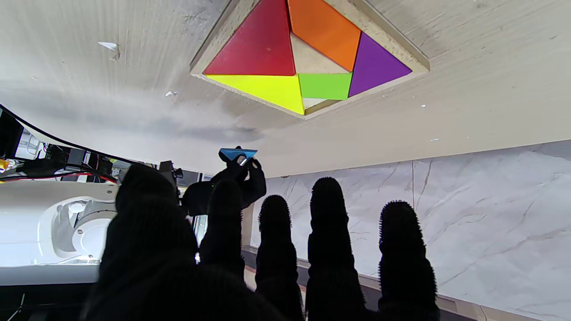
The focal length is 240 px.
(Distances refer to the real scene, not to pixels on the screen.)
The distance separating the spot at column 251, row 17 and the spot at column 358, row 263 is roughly 62.2 cm.
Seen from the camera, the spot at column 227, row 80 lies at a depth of 25.2 cm.
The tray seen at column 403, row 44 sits 18.4 cm from the camera.
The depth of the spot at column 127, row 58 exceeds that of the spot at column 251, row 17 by 8.7 cm.
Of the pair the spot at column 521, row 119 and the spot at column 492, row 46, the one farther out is the spot at column 521, row 119.
